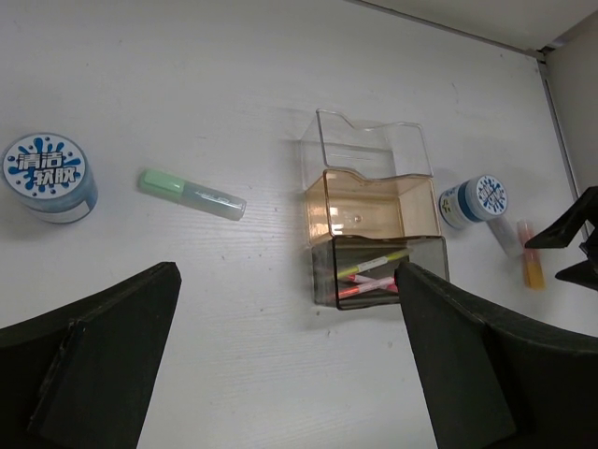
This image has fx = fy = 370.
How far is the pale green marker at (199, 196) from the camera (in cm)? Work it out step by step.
Real span ≈ 11.7 cm
Edge pixels: (139, 178), (244, 211)
Apparent span = √((244 − 139)² + (211 − 178)²) = 110 px
Depth = focal length × real span ÷ apparent span = 370 × 11.7 ÷ 110 = 39.4 cm
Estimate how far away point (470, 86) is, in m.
0.660
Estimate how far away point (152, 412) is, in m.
0.351
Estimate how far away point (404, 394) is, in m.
0.459
